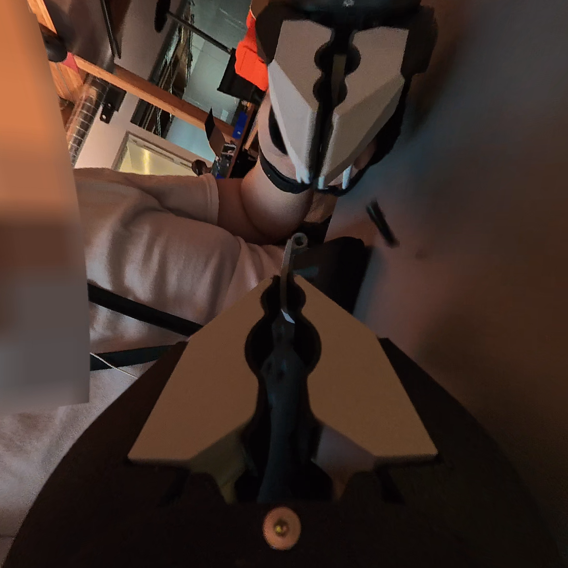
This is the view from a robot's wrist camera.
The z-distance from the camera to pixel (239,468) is 7.0 centimeters.
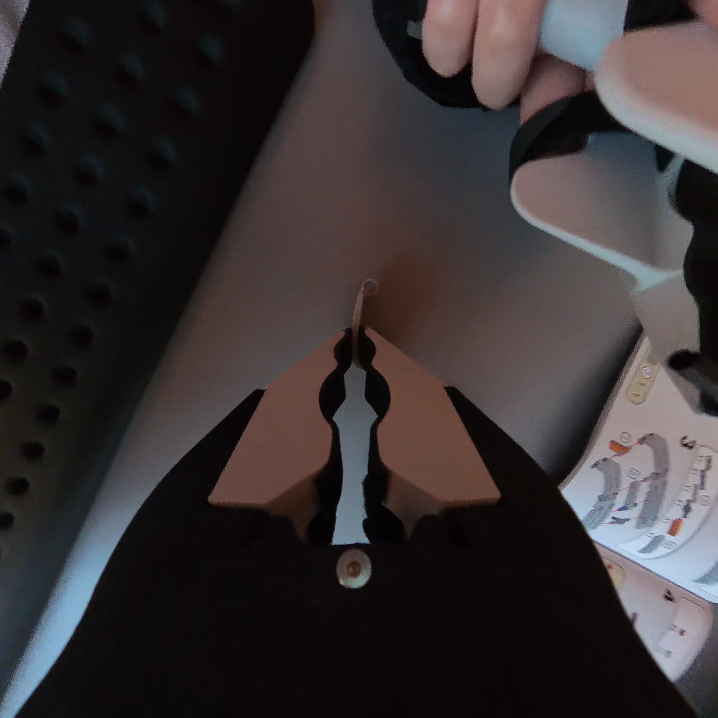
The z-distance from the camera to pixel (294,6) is 12.2 centimeters.
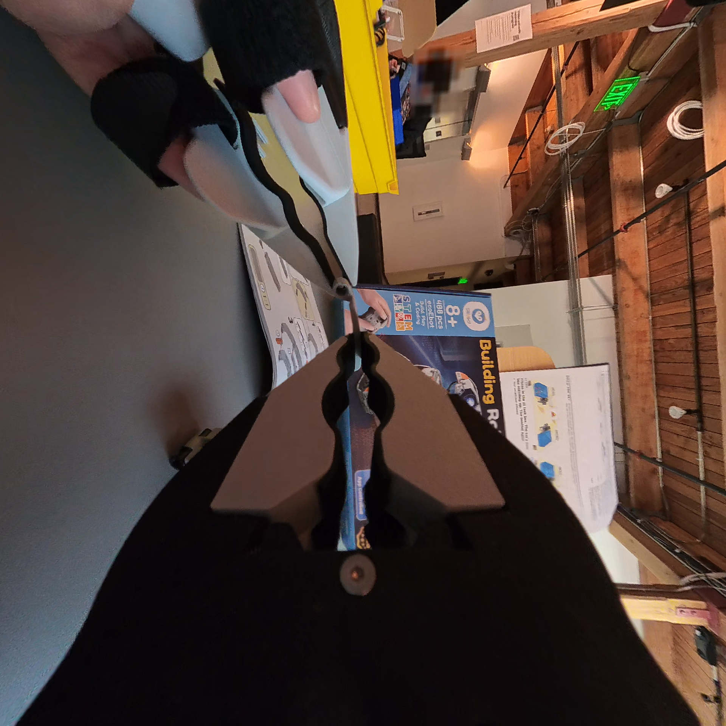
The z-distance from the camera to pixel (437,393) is 9.6 centimeters.
